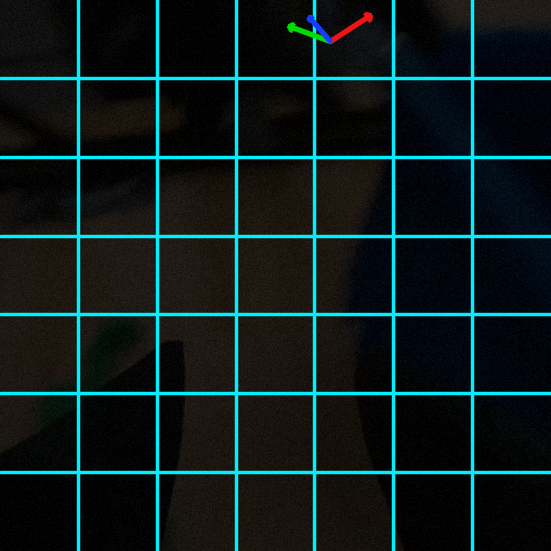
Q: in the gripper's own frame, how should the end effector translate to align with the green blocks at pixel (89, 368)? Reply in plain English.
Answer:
The horizontal and vertical correction to target the green blocks at pixel (89, 368) is 0.129 m to the left and 0.174 m down.
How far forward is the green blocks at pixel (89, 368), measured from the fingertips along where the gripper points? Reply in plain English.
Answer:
In the gripper's forward direction, the gap from the tips to the green blocks at pixel (89, 368) measures 0.288 m.
